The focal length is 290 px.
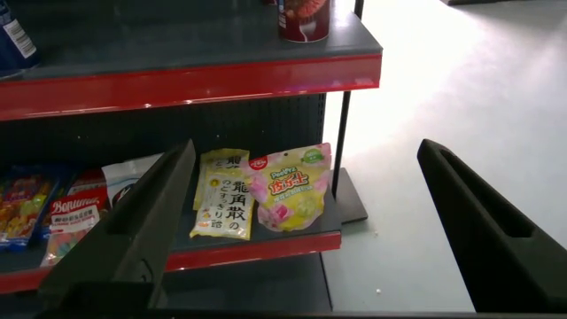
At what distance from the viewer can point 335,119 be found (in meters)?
1.69

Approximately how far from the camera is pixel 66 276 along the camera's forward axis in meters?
0.07

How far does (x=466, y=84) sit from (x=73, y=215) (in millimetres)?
2117

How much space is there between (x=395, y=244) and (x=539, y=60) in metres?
1.87

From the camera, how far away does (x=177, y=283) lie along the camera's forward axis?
38.33 inches

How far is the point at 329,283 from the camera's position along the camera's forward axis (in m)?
1.06

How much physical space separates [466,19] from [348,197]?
2.15m

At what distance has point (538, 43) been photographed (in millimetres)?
2148

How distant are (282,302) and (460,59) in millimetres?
2019

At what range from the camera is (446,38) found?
2.23m

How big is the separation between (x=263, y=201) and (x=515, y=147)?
154.2 cm

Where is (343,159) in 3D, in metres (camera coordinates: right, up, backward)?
(0.292, 0.005, -1.461)

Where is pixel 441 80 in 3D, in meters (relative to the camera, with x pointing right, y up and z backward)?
(1.013, 0.524, -1.886)

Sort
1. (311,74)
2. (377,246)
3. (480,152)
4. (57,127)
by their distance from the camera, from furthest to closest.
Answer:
(480,152), (377,246), (57,127), (311,74)

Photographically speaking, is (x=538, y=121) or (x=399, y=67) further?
(x=399, y=67)

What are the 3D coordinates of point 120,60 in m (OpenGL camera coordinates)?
(-0.192, 0.118, -0.339)

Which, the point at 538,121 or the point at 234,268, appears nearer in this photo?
the point at 234,268

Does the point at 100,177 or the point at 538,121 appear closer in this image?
the point at 100,177

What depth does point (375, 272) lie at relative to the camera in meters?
1.08

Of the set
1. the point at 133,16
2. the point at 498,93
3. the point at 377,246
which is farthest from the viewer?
the point at 498,93

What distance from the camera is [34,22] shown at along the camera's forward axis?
44.6cm

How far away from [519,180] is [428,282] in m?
0.75

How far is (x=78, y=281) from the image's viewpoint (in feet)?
0.21
